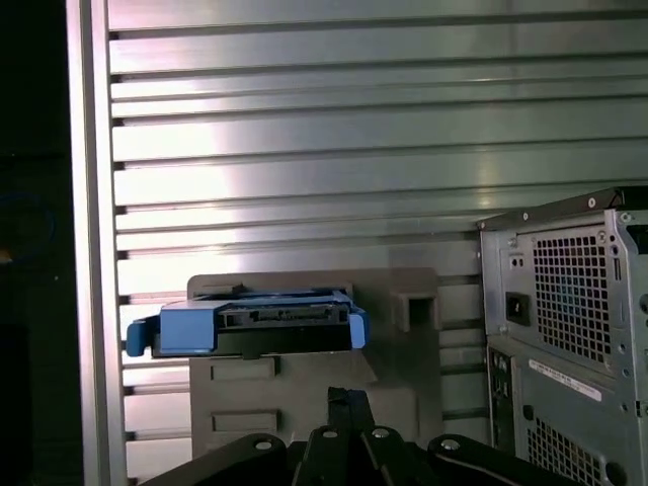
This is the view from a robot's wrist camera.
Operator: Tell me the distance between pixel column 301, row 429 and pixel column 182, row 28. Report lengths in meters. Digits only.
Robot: 0.371
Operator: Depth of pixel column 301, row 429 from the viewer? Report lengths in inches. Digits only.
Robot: 13.4
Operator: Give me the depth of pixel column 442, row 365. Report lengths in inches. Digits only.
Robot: 14.0
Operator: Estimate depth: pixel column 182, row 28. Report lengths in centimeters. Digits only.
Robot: 36.0
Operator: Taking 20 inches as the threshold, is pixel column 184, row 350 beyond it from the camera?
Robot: no
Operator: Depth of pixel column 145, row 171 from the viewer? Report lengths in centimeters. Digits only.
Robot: 35.5
